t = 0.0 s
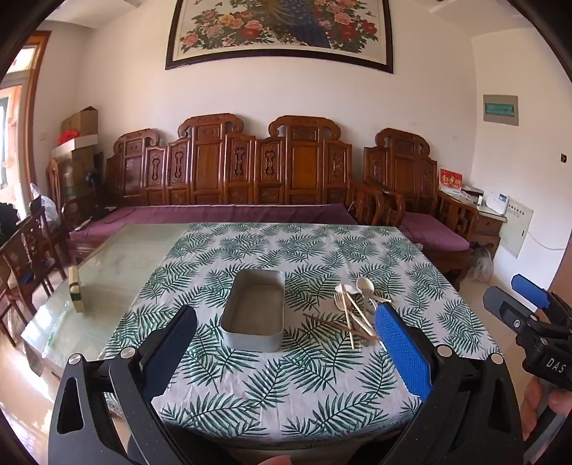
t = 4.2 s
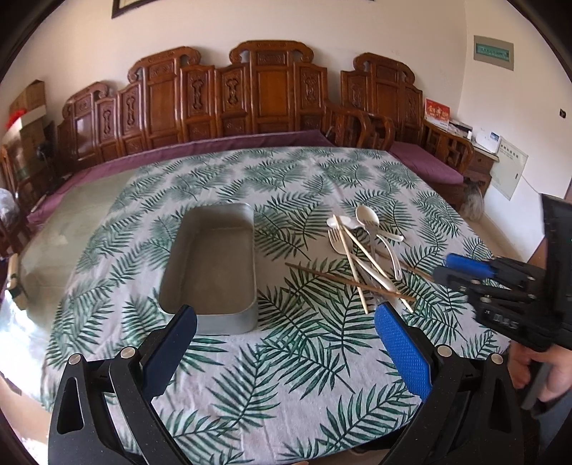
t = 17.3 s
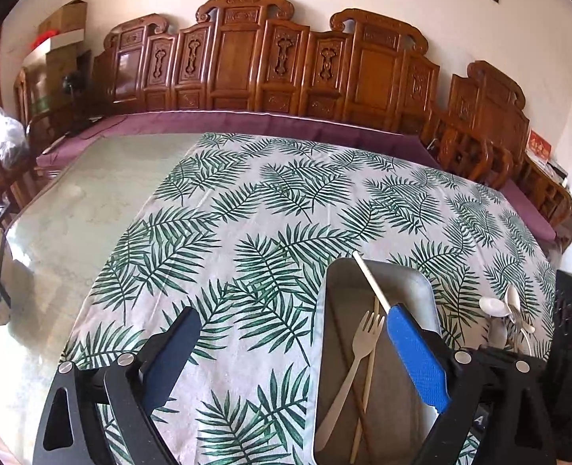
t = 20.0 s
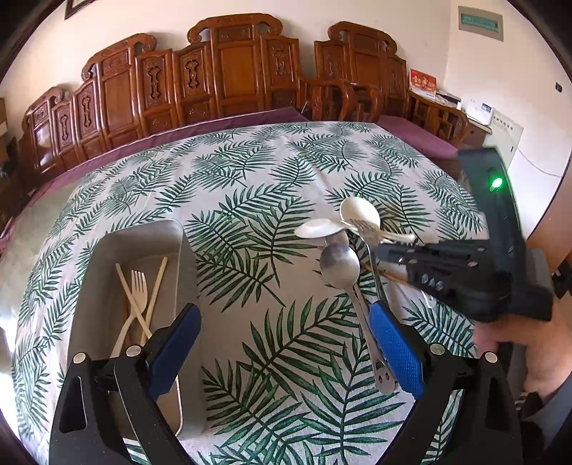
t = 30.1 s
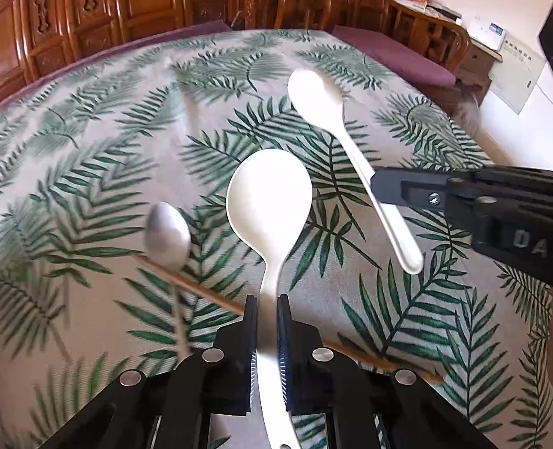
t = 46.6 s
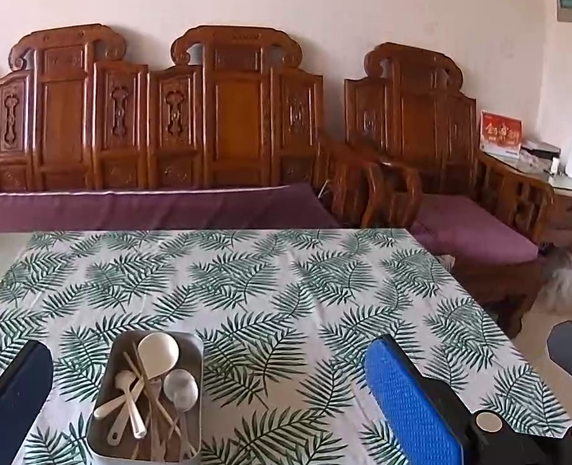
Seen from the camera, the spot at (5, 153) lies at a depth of 1.280 meters.
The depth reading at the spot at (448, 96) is 1.633 meters.
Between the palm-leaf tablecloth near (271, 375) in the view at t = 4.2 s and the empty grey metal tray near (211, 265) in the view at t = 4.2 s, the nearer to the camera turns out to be the palm-leaf tablecloth.
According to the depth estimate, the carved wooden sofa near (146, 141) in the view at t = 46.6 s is 1.411 meters from the camera.
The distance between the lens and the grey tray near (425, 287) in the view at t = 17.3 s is 0.230 meters.
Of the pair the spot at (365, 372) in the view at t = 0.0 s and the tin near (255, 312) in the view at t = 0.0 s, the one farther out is the tin near (255, 312) in the view at t = 0.0 s.
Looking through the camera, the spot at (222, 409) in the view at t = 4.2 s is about 0.180 meters away.
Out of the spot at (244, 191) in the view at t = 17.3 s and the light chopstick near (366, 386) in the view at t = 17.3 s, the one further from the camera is the spot at (244, 191) in the view at t = 17.3 s.
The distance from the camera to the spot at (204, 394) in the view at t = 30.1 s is 0.060 meters.
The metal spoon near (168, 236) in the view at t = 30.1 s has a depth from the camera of 0.161 meters.
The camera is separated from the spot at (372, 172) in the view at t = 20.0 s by 0.380 meters.
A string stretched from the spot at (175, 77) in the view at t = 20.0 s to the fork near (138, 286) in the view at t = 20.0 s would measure 1.194 meters.
